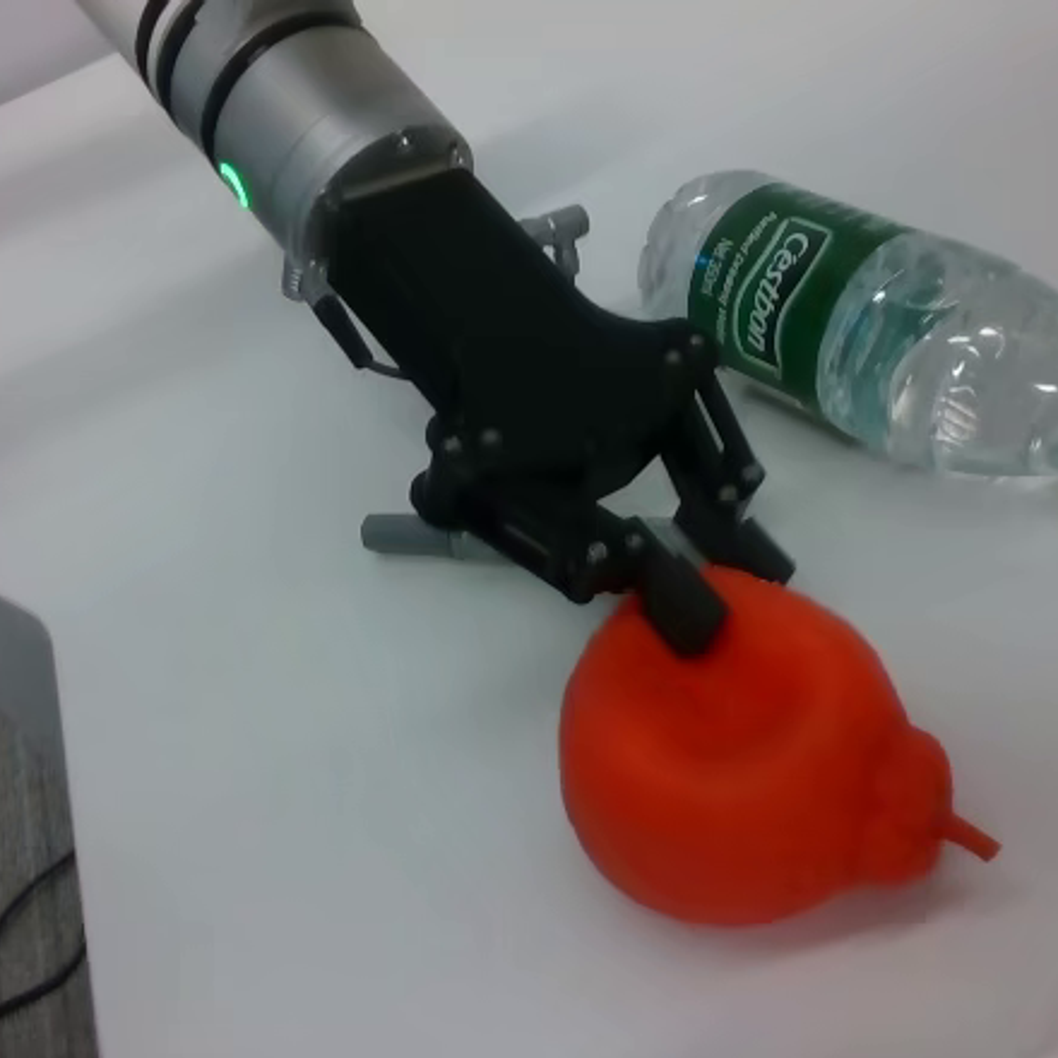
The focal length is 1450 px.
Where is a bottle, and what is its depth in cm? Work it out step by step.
Pixel: (902, 335)
Opposite edges: (894, 457), (967, 246)
Size in pixels = √((967 - 894)² + (457 - 246)²) = 223 px
Real size ≈ 6.0 cm
Distance from the camera = focal length × real size / size in pixels = 1450 × 6.0 / 223 = 39.0 cm
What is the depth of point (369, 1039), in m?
0.352
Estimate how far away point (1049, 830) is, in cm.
33.8
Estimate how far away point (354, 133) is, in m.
0.362
